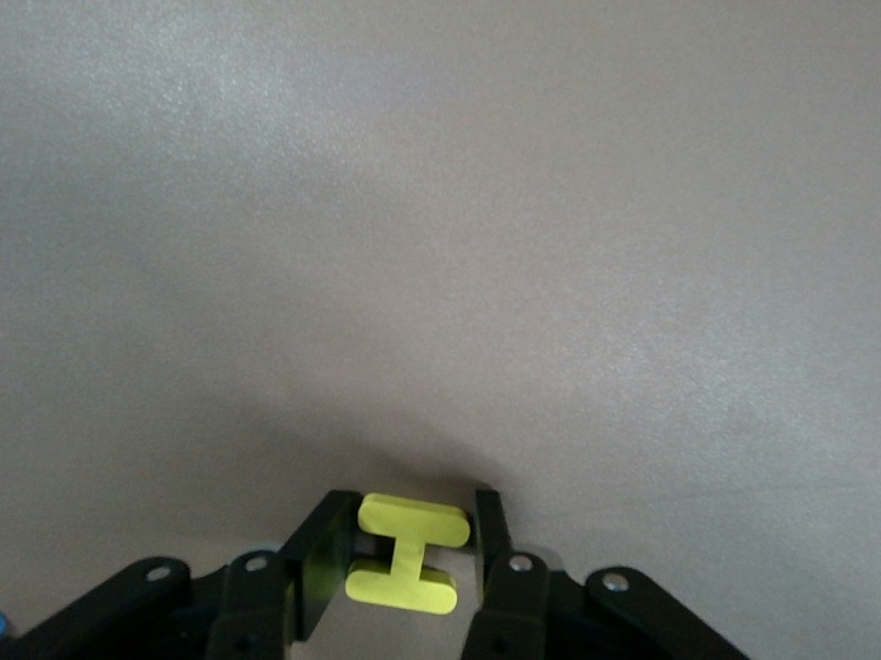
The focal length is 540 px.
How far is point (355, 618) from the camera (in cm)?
15.6
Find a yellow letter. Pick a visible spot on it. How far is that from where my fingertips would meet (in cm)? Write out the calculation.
Where the fingertips would meet: at (411, 537), depth ≈ 16.4 cm
Yellow letter: at (401, 556), depth ≈ 14.2 cm
Forward = object depth − fingertip depth = 14.2 − 16.4 = -2.2 cm
Right of the fingertips ≈ -0.1 cm
Down from the fingertips ≈ -0.3 cm
Distance = √(forward² + right² + down²) = √((-2.2)² + (-0.1)² + (-0.3)²) = 2.2 cm
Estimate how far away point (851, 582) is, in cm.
15.8
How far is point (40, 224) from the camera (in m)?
0.144
